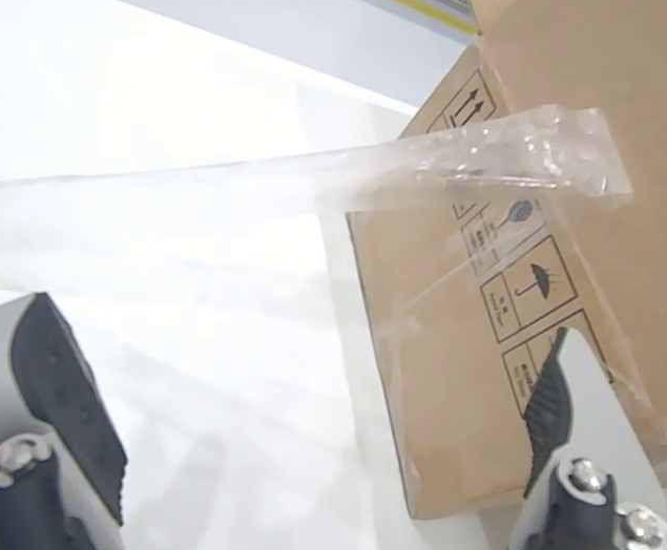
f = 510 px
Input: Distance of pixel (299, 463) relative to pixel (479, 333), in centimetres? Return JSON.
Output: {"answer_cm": 12.3}
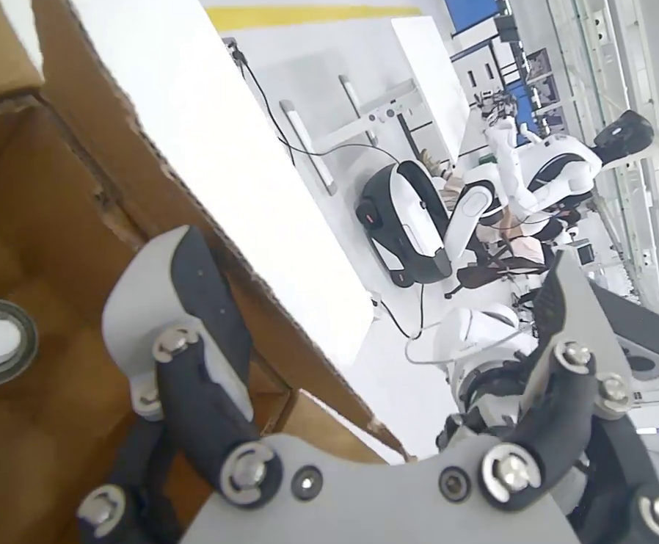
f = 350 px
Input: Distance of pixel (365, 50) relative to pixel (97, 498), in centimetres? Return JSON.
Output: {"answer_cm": 307.1}
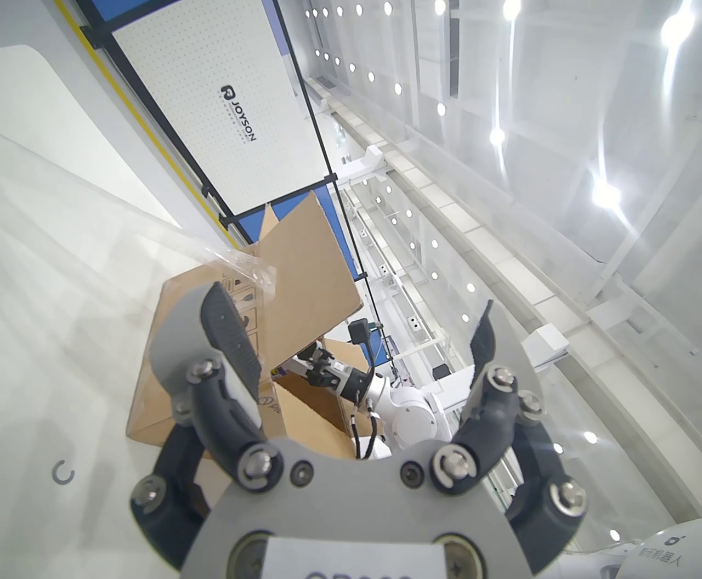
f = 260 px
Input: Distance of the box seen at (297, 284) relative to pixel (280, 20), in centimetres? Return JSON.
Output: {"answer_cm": 229.0}
